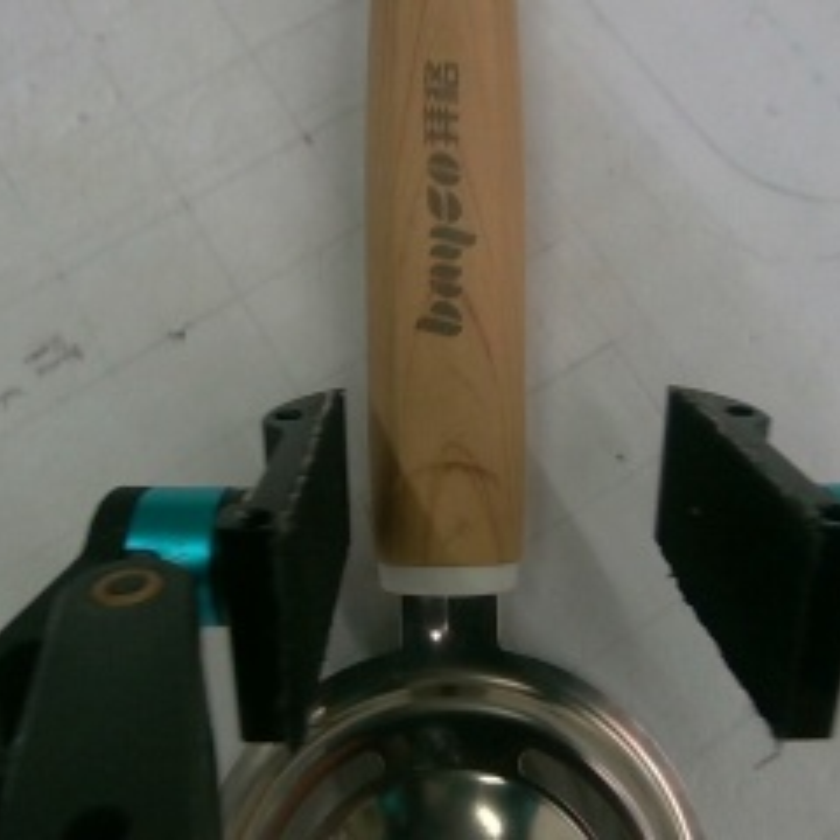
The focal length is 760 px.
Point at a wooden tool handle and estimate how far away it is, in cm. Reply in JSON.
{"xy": [446, 166], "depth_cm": 10.3}
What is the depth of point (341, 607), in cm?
11.6
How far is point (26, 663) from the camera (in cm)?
6.4
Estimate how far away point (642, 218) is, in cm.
12.6
